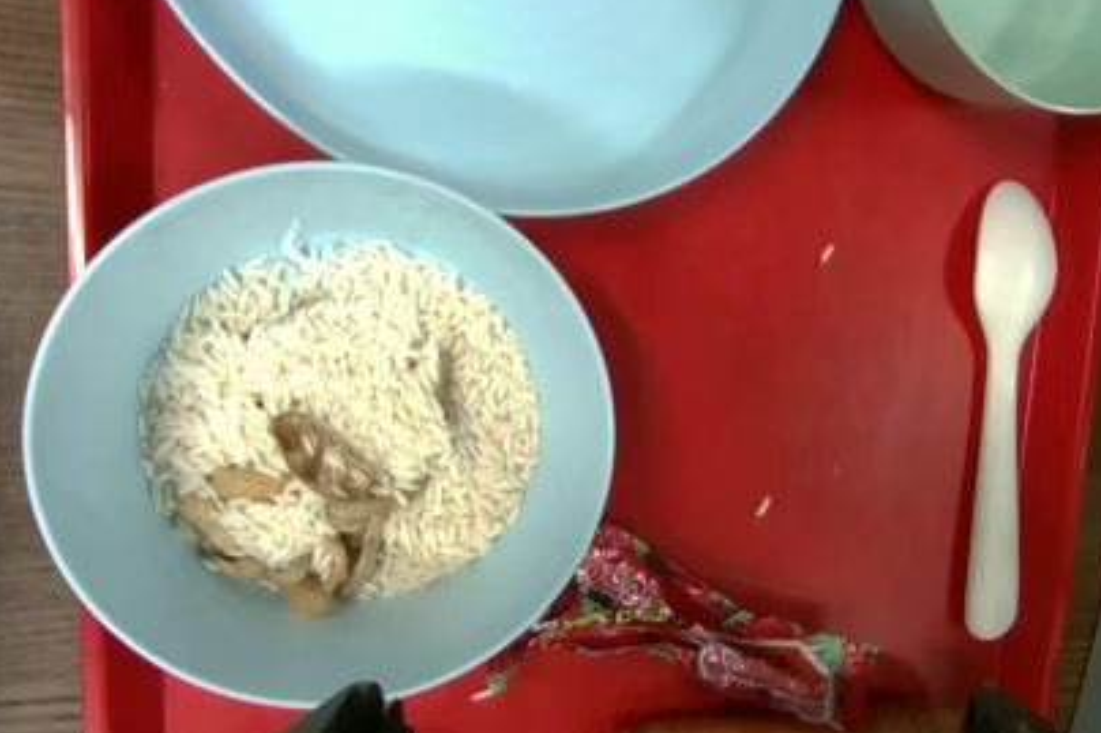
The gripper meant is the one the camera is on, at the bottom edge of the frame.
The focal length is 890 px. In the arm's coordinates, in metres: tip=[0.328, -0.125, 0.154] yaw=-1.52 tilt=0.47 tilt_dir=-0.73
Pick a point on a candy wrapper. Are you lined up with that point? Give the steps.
Candy wrapper: at (636, 606)
Going straight down, the gripper lands at: (486, 476)
Gap right in the picture ~ 0.045 m
Gap up in the picture ~ -0.043 m
Picture right, in the arm's axes = (cos(yaw), sin(yaw)) = (cos(-1.52), sin(-1.52)) = (0.051, -0.999)
Picture up, in the arm's axes = (-sin(yaw), cos(yaw)) = (0.999, 0.051)
Move = gap right * picture right + gap up * picture up = 0.045 * (0.051, -0.999) + (-0.043) * (0.999, 0.051) = (-0.041, -0.047) m
Target = tip + move = (0.328, -0.125) + (-0.041, -0.047) = (0.287, -0.172) m
Length of the move = sqrt((-0.041)**2 + (-0.047)**2) = 0.062 m
Lined up (within 0.02 m)? 0.062 >= 0.02, so no
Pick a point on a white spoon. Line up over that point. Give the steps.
White spoon: at (1017, 249)
Going straight down, the gripper lands at: (486, 476)
Gap right in the picture ~ 0.176 m
Gap up in the picture ~ 0.065 m
Picture right, in the arm's axes = (cos(yaw), sin(yaw)) = (cos(-1.52), sin(-1.52)) = (0.051, -0.999)
Picture up, in the arm's axes = (-sin(yaw), cos(yaw)) = (0.999, 0.051)
Move = gap right * picture right + gap up * picture up = 0.176 * (0.051, -0.999) + 0.065 * (0.999, 0.051) = (0.074, -0.173) m
Target = tip + move = (0.328, -0.125) + (0.074, -0.173) = (0.402, -0.298) m
Length of the move = sqrt(0.074**2 + (-0.173)**2) = 0.188 m
Lined up before moving (within 0.02 m)? 0.188 >= 0.02, so no
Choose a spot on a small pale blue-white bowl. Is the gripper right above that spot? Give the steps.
Small pale blue-white bowl: at (205, 622)
Going straight down, the gripper lands at: (486, 476)
Gap right in the picture ~ -0.066 m
Gap up in the picture ~ -0.028 m
Picture right, in the arm's axes = (cos(yaw), sin(yaw)) = (cos(-1.52), sin(-1.52)) = (0.051, -0.999)
Picture up, in the arm's axes = (-sin(yaw), cos(yaw)) = (0.999, 0.051)
Move = gap right * picture right + gap up * picture up = -0.066 * (0.051, -0.999) + (-0.028) * (0.999, 0.051) = (-0.031, 0.065) m
Target = tip + move = (0.328, -0.125) + (-0.031, 0.065) = (0.297, -0.060) m
Length of the move = sqrt((-0.031)**2 + 0.065**2) = 0.072 m
Lined up (within 0.02 m)? 0.072 >= 0.02, so no
